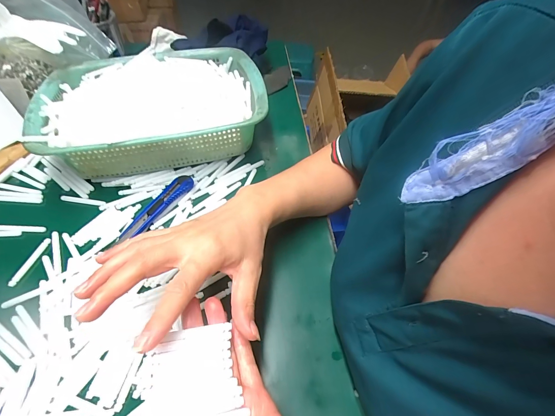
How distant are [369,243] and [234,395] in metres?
0.15

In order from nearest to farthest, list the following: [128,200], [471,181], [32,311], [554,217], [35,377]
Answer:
[554,217]
[471,181]
[35,377]
[32,311]
[128,200]

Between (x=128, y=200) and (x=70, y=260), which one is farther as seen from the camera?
(x=128, y=200)

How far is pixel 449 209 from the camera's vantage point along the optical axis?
0.18m

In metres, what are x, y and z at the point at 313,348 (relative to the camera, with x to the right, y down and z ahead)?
(0.034, 0.135, 0.281)

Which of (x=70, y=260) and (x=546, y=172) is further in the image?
(x=70, y=260)

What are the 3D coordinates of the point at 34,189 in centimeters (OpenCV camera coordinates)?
(-32.1, -2.5, 38.7)

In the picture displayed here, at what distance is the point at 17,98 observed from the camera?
403 mm

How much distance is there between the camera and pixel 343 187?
35.0cm

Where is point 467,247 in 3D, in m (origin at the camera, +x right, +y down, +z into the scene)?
(0.117, 0.024, 0.180)

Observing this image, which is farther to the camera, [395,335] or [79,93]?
[79,93]

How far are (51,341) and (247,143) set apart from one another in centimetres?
30.7

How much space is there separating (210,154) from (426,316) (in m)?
0.32

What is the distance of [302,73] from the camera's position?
1691 millimetres

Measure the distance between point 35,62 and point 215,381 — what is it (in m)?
0.51

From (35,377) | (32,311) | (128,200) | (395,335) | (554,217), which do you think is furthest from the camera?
(128,200)

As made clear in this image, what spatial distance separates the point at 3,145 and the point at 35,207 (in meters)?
0.12

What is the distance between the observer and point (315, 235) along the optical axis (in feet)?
1.17

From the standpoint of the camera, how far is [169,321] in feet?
0.62

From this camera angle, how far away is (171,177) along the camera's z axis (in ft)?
1.32

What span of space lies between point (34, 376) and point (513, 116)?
402 millimetres

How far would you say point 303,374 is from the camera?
26.7 centimetres

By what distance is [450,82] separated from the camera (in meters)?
0.20
